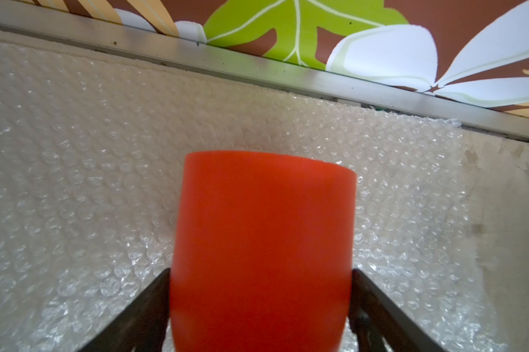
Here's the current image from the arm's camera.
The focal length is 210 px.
Operator: L/R offset to the bubble wrap sheet at 82,131 from the tips? Tell me briefly.
Robot: That's 0.114m left.
Operator: Tell me the distance from the camera to the bubble wrap sheet at 82,131. Tell me briefly.
Robot: Roughly 0.133m.
